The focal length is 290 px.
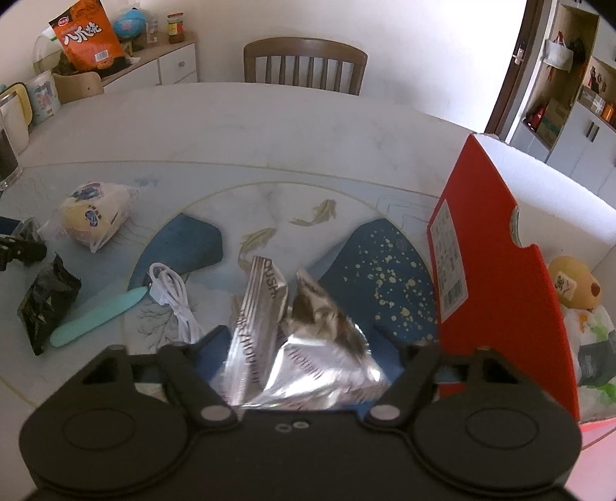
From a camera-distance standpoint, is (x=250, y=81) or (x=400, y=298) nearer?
(x=400, y=298)

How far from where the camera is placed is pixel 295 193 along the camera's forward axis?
0.919ft

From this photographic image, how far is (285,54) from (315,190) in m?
0.91

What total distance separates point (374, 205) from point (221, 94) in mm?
376

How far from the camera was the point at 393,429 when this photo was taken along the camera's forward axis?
0.05 metres

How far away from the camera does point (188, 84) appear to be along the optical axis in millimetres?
486

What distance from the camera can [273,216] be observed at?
0.843 ft

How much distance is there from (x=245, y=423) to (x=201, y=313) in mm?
150

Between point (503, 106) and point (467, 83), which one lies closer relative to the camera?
point (467, 83)

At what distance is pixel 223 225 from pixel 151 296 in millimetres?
90

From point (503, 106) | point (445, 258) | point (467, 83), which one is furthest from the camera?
point (503, 106)

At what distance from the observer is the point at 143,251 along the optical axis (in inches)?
8.69

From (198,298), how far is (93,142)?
371mm

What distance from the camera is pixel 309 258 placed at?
0.756 ft

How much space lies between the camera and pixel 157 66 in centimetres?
70.4

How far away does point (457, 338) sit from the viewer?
165mm

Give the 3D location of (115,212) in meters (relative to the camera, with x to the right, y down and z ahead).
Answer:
(-0.158, -0.042, 0.203)

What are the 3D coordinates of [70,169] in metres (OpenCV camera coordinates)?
(-0.332, -0.134, 0.295)

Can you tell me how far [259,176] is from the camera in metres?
0.29

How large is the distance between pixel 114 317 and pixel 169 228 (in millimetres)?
95

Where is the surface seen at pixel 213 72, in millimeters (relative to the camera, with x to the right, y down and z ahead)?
(-386, -829, 1002)

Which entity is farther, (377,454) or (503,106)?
(503,106)

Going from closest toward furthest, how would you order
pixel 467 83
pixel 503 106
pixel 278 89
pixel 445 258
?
pixel 445 258
pixel 278 89
pixel 467 83
pixel 503 106
